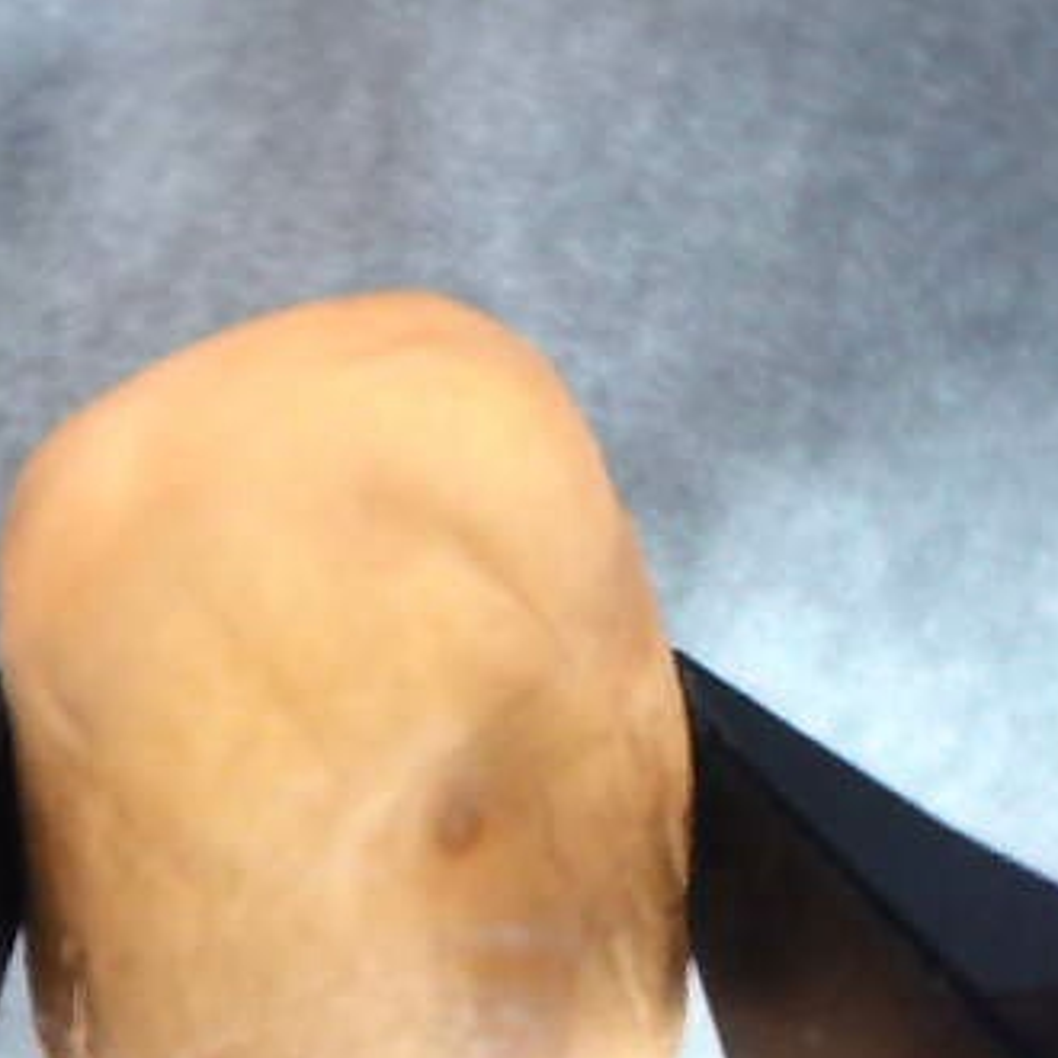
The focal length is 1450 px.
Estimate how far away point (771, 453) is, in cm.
16.0
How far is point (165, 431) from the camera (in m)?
0.11
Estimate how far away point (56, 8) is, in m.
0.14
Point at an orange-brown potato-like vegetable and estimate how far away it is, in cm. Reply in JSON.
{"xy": [347, 719], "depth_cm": 9.7}
